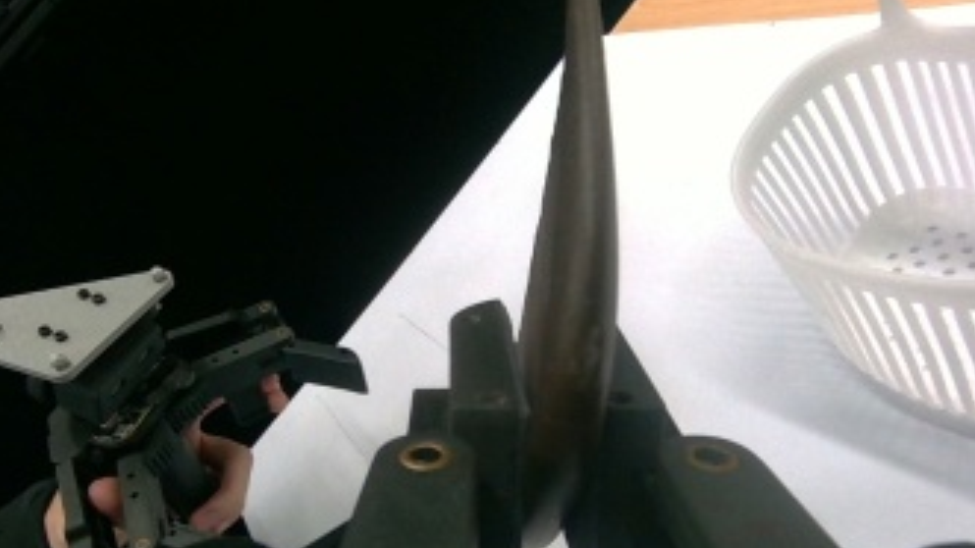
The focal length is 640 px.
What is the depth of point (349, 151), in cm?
112.7
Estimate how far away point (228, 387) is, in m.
0.302
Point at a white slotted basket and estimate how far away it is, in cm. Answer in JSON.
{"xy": [911, 163], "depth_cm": 26.0}
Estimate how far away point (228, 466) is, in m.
0.338
